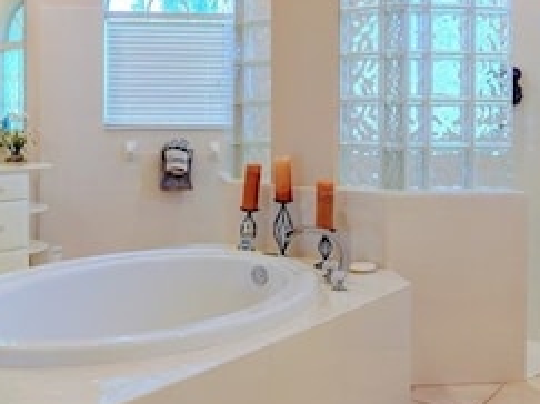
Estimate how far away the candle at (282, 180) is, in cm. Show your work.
Endpoints: (281, 156), (283, 203)
Actual size ≈ 19.0 cm
Size in pixels = √((283 − 281)² + (203 − 156)²) = 47 px
Focal length ≈ 640 px
Distance = focal length × actual size ÷ size in pixels = 640 × 19.0 ÷ 47 = 258.7 cm
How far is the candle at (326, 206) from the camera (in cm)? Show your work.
Endpoints: (325, 180), (325, 230)
Actual size ≈ 19.7 cm
Size in pixels = 230 − 180 = 50 px
Distance = focal length × actual size ÷ size in pixels = 640 × 19.7 ÷ 50 = 252.2 cm
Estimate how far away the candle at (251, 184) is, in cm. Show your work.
Endpoints: (254, 162), (249, 212)
Actual size ≈ 20.6 cm
Size in pixels = √((254 − 249)² + (212 − 162)²) = 50 px
Distance = focal length × actual size ÷ size in pixels = 640 × 20.6 ÷ 50 = 263.7 cm
